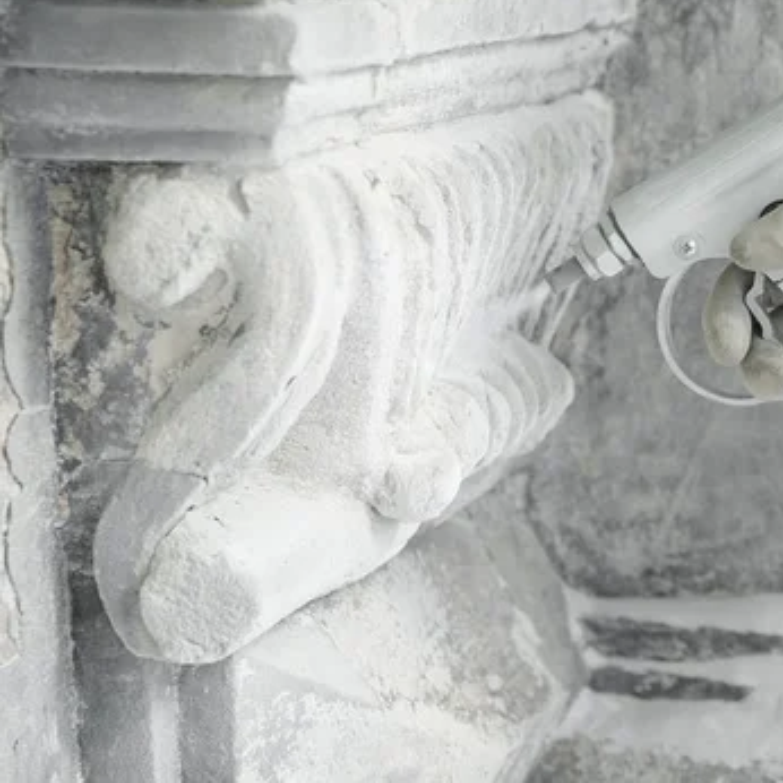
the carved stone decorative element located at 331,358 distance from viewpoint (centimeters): 107.6
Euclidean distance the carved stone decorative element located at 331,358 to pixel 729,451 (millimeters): 365
